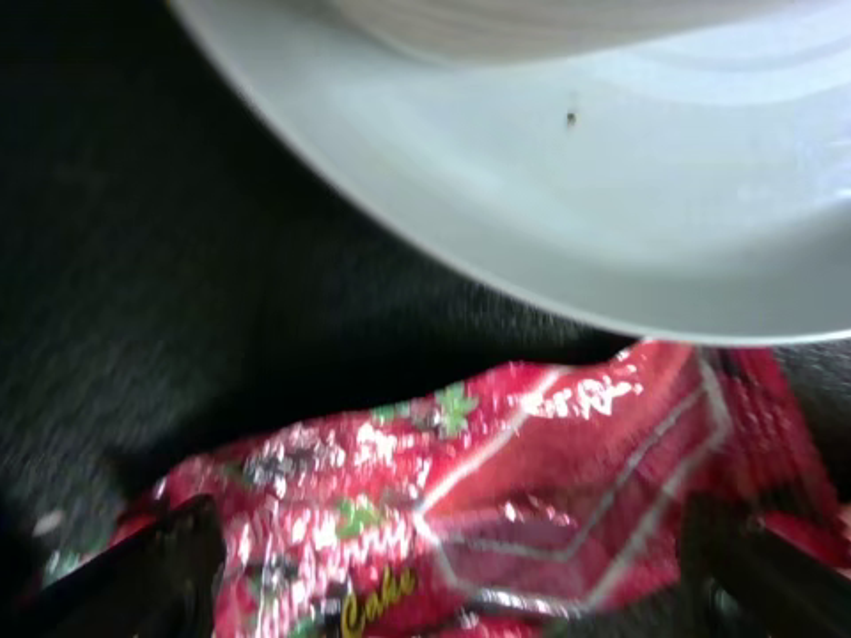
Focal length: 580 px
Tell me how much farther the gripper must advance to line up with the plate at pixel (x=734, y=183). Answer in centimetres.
2.8
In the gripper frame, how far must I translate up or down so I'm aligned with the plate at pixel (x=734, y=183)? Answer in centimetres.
up: 5.0
